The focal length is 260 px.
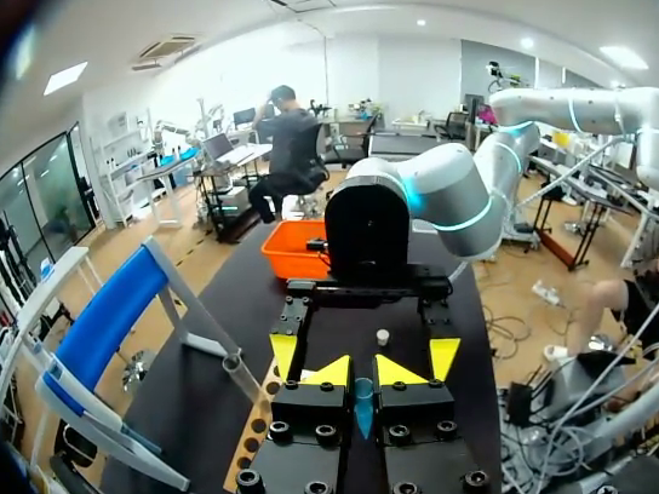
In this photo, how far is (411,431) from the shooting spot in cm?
6.3

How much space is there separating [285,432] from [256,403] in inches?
10.37

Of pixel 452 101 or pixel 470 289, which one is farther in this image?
pixel 452 101

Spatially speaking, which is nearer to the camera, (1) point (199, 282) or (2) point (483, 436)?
(2) point (483, 436)

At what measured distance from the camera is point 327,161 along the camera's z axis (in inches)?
97.20

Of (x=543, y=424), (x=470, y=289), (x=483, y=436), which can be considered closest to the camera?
(x=483, y=436)

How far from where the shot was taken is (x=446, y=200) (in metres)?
0.298

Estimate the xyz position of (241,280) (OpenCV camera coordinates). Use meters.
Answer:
(-0.234, 0.085, 0.652)

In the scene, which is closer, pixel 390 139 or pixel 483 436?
pixel 483 436

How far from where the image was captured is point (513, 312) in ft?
4.263

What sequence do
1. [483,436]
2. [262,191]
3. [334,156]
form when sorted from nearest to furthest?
[483,436]
[262,191]
[334,156]

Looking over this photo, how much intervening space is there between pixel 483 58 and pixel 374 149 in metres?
4.288

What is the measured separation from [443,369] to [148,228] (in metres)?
3.934

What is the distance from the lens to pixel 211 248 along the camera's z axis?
2308mm

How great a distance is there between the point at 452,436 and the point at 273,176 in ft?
6.738

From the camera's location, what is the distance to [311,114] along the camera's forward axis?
1848 mm

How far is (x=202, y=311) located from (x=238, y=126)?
5.995 meters

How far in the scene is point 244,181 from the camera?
2.859 metres

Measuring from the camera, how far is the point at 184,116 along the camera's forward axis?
4378 millimetres

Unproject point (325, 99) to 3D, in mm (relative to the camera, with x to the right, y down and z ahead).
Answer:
(-168, -2995, 4635)

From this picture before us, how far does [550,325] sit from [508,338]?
1.270ft

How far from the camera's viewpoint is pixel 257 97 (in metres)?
4.898

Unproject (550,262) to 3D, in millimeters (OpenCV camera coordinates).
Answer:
(1919, 103, 1639)
